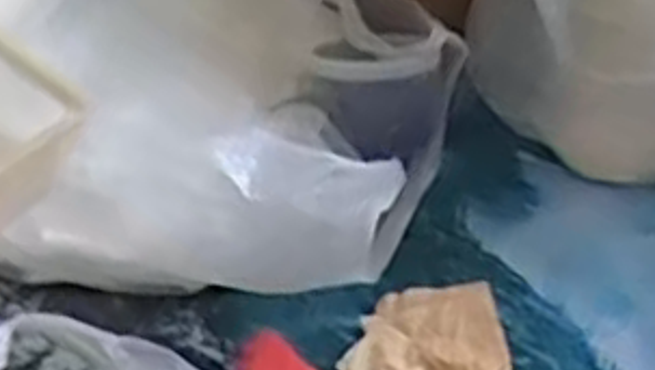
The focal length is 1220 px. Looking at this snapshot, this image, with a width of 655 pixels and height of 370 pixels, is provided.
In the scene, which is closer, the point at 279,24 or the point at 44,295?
the point at 44,295

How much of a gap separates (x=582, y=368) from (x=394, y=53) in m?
0.33

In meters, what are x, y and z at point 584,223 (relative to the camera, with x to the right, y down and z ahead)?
(0.237, 0.036, 1.130)

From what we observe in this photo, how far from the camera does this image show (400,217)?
1024mm

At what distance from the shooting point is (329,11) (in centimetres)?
118.4

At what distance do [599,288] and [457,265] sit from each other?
127 millimetres

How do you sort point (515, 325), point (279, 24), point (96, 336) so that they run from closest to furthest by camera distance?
point (96, 336), point (515, 325), point (279, 24)

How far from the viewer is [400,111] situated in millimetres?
1090

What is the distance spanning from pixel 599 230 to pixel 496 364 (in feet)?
0.62

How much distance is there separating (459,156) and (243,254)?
9.89 inches

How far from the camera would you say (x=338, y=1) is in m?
1.18

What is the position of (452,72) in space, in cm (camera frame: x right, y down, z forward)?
(11.5, -10.2, 112.4)

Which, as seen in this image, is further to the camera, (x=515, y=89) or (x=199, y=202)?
(x=515, y=89)

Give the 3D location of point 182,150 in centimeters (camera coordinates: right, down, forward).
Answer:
(-11.6, -2.8, 97.6)

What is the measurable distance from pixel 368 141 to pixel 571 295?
0.23 meters

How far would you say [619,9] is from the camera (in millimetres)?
1053

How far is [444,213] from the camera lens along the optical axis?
44.58 inches

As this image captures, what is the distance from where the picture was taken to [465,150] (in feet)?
3.77

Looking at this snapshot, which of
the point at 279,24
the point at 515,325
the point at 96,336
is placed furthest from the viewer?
the point at 279,24

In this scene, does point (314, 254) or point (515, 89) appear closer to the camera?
point (314, 254)

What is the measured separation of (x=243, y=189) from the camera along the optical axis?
3.166ft

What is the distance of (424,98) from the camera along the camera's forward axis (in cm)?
110.1

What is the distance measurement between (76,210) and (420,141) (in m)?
0.32
